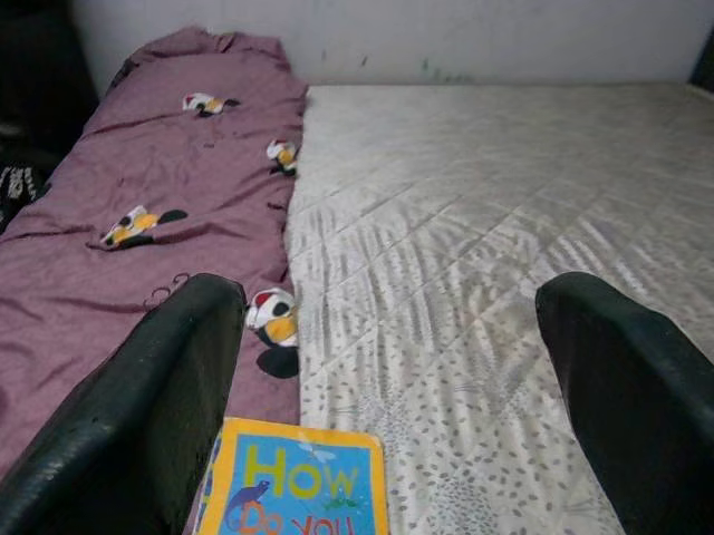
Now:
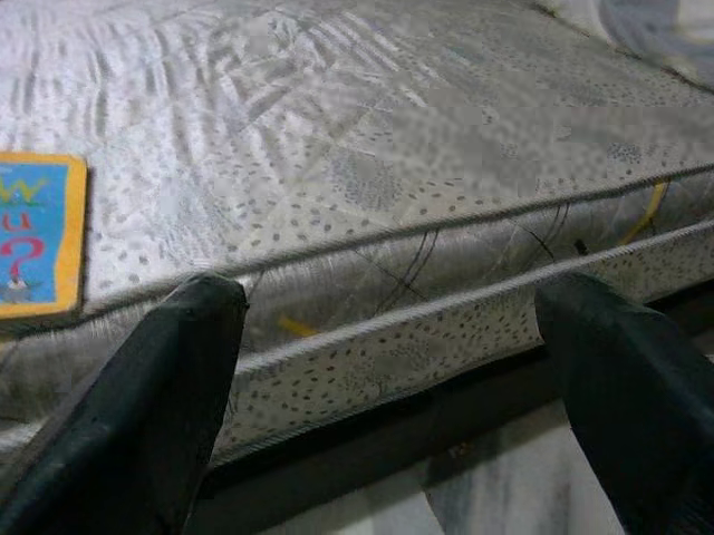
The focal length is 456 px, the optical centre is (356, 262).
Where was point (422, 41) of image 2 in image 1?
[672, 277]
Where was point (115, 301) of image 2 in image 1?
out of view
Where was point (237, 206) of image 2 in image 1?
out of view
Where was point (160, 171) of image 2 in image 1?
[437, 461]
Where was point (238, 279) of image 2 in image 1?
out of view
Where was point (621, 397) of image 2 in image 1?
on the gripper
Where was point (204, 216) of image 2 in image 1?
out of view
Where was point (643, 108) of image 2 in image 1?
out of view
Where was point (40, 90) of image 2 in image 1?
[334, 326]
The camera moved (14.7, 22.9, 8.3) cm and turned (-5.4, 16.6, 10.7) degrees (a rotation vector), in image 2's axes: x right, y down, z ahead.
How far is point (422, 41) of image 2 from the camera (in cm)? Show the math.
Match in image 1: (672, 277)
Lens distortion: small
Corrected for the turn = (672, 277) rotated by (5.4, -16.6, -10.7) degrees = (501, 195)
Parallax in y = 195 − 41 = 154 px
Pixels from centre = 195 − 262 = -67 px
Depth = (focal length × move down − pixels from centre × move ahead) / parallax = (456 × 22.9 − (-67) × 8.3) / 154 = (10442.4 − (-556.1)) / 154 = 10998.5 / 154 = 71.4 cm
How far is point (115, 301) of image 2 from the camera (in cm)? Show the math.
Match in image 1: out of view, so can't triangulate
Depth ≈ 28.9 cm
